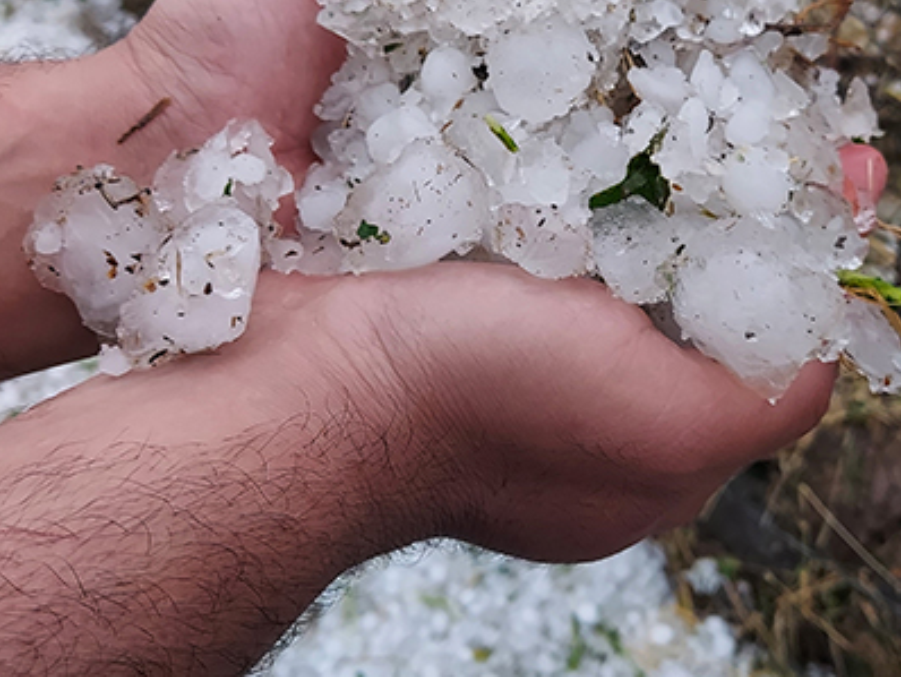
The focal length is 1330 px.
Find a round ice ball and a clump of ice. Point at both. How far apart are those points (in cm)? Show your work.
Round ice ball: pixel (757, 304), depth ~ 25.9 cm
Clump of ice: pixel (524, 148), depth ~ 28.0 cm
Offset across the image ~ 5.5 cm
Depth offset = 28.0 - 25.9 = 2.1 cm
Distance = sqrt(offset across the image**2 + depth offset**2) = sqrt(5.5**2 + 2.1**2) = 5.9 cm
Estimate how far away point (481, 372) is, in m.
0.26
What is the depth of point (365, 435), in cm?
25.8
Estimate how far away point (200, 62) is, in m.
0.33
